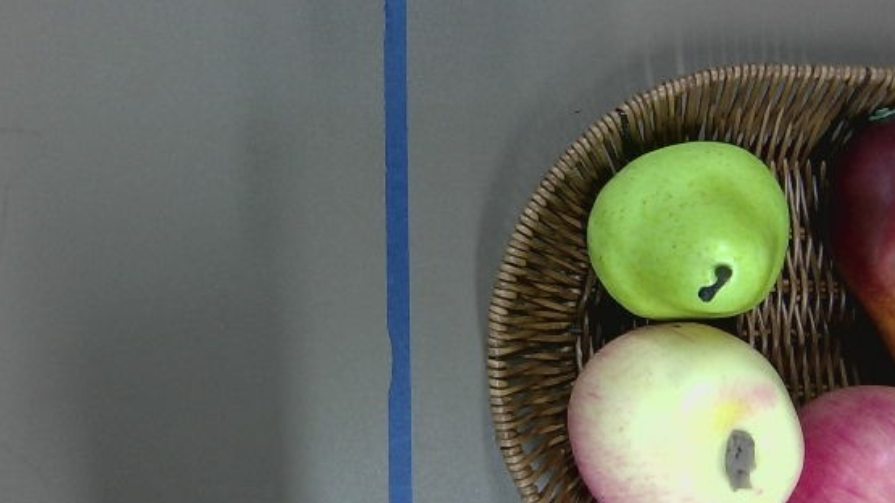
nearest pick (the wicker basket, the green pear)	the green pear
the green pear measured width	74 millimeters
